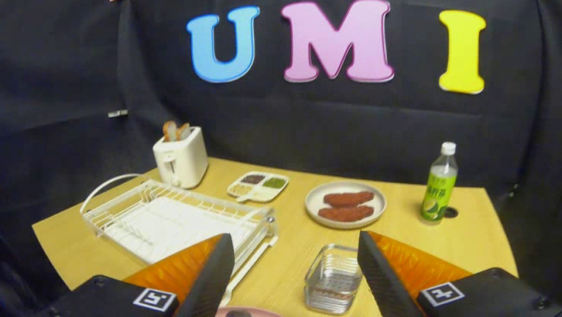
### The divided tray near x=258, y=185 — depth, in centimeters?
Approximately 72.5 centimeters.

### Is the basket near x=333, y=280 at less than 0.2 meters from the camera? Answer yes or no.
no

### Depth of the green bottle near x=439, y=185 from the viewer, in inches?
The depth is 17.5 inches.

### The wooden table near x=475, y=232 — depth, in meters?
Roughly 0.413 meters from the viewpoint.

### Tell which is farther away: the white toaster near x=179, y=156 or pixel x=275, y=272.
The white toaster near x=179, y=156 is farther.

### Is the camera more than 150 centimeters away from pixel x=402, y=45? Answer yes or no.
no

